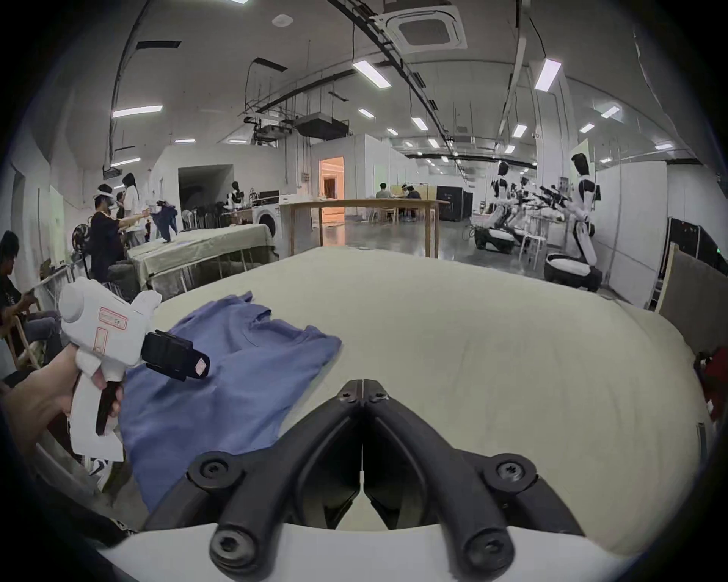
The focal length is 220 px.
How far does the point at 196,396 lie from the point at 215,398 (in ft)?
0.128

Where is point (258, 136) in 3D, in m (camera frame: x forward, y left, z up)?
(5.502, 3.609, 5.256)

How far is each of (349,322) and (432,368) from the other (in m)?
0.210

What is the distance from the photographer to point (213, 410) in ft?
0.728

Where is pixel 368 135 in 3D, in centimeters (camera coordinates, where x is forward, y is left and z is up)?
(589.7, -13.6, 512.6)

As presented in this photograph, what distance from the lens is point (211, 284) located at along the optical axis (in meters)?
0.717

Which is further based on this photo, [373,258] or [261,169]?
[261,169]

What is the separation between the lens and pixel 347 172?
6569 mm

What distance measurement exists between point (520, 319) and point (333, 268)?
2.231ft

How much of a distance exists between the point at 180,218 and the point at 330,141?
5.473m

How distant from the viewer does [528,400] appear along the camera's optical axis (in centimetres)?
23.5

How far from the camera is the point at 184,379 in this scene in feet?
0.788

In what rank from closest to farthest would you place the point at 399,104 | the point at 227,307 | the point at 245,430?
the point at 245,430 → the point at 227,307 → the point at 399,104

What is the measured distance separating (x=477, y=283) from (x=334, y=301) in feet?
1.632

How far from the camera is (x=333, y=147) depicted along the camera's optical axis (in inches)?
251.80

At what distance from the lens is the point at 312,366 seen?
0.331 metres

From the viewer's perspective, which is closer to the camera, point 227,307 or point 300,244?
point 227,307

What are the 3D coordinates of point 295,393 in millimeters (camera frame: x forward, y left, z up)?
(277, 98, -146)

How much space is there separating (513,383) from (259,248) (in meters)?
2.132

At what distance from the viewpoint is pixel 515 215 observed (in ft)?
12.129

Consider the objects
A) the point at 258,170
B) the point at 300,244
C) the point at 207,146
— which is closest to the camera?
the point at 300,244

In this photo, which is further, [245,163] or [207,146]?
[245,163]

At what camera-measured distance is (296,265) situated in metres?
0.918
